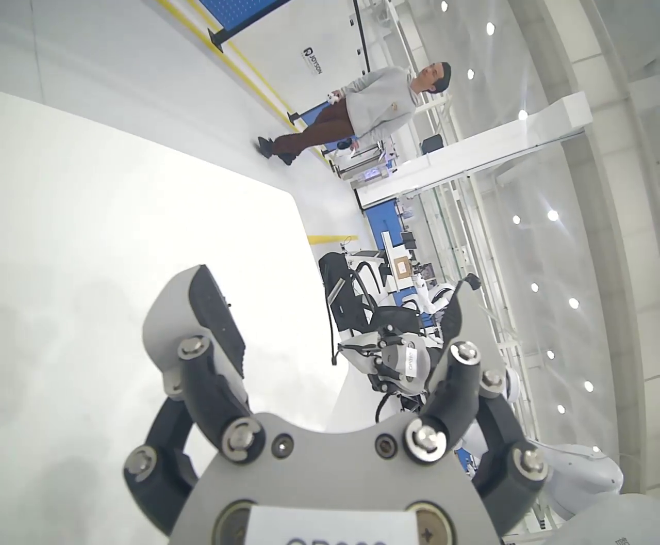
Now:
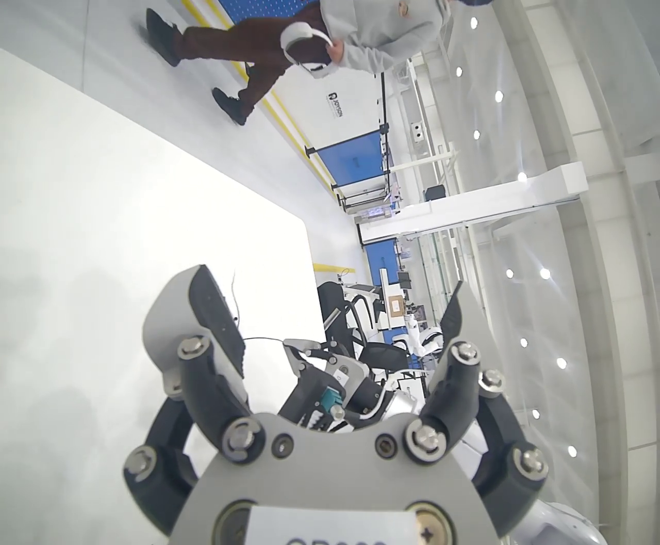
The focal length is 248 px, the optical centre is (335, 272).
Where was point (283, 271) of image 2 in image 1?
[276, 251]
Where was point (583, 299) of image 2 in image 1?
[593, 237]
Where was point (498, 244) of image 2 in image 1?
[503, 191]
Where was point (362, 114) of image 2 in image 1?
[343, 67]
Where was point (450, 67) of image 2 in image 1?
[434, 2]
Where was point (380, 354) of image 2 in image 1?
[391, 316]
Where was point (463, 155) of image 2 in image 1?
[458, 99]
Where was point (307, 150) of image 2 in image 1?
[290, 117]
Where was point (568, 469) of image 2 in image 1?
[586, 403]
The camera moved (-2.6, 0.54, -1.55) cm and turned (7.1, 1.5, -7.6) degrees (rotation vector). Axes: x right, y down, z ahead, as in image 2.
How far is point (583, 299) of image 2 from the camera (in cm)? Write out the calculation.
Same point in image 1: (593, 237)
Lens distortion: too large to triangulate
Depth: about 348.7 cm
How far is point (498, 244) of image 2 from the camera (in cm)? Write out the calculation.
Same point in image 1: (503, 191)
Lens distortion: small
With the camera's turn undone = (503, 191) rotated by (-7.1, -1.5, 7.6) degrees = (496, 246)
Parallax in x = 496 - 498 = -2 px, too small to triangulate
Depth: about 502.2 cm
